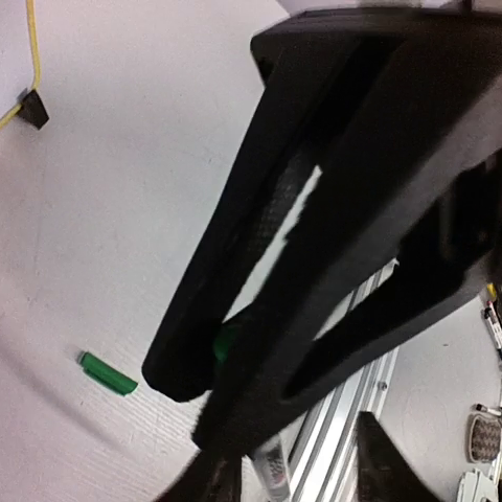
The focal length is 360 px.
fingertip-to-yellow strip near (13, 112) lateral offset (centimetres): left 20.7
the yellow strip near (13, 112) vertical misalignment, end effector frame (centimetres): up 9.3
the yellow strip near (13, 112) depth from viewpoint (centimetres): 18.3
